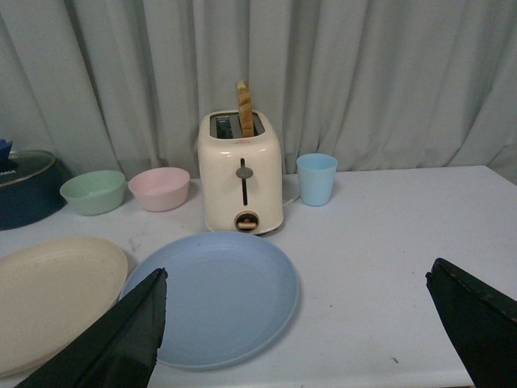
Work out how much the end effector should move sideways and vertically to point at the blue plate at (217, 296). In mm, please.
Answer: Along its own axes, the gripper should go toward the blue plate by 64 mm to the left and 260 mm down.
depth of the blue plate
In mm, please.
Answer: The distance from the camera to the blue plate is 431 mm.
